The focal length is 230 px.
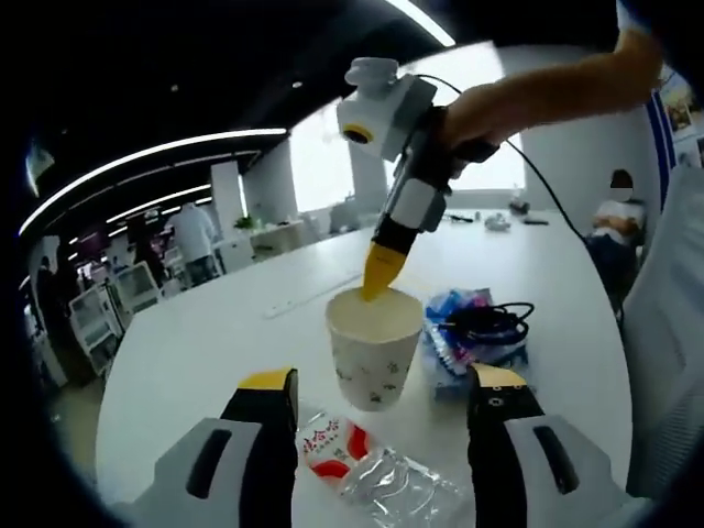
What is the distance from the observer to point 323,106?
127.33 inches

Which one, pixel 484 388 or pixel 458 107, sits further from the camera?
pixel 458 107

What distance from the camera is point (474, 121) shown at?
0.458 ft

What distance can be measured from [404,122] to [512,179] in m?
2.43

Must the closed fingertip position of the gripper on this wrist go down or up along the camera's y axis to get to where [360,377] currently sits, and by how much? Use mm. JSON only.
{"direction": "down", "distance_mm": 19}

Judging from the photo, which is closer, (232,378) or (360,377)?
(360,377)

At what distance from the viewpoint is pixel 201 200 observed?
438.8 cm

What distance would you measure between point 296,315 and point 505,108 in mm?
446

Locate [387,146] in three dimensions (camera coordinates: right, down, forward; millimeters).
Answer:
(11, -104, 175)

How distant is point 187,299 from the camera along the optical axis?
616 mm

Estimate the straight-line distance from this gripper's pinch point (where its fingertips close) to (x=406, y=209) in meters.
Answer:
0.10

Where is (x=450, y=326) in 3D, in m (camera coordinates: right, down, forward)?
(0.079, 0.058, 0.232)

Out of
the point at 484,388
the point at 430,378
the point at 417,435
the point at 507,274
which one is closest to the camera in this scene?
the point at 484,388

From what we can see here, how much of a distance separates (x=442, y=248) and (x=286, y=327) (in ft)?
1.81

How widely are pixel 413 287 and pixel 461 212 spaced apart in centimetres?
136.7

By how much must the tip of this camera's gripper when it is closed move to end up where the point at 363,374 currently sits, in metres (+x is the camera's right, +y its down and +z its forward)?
(-0.005, 0.016, 0.015)

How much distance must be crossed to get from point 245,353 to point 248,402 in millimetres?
303

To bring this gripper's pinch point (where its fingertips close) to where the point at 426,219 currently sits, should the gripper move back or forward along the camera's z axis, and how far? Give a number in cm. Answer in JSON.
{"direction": "forward", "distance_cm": 3.2}

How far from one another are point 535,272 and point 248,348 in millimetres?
595

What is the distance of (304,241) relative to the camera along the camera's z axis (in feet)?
10.98

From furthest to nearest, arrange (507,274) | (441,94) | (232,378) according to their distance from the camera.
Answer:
(441,94) > (507,274) > (232,378)

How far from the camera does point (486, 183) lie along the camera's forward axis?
2163 millimetres

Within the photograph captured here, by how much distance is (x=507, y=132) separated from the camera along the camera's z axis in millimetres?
151

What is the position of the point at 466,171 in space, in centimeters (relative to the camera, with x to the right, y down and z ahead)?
(101.1, -109.9, 225.8)

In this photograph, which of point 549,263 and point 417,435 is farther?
point 549,263

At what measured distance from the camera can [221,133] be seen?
2.80m

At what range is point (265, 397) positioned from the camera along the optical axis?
0.244ft
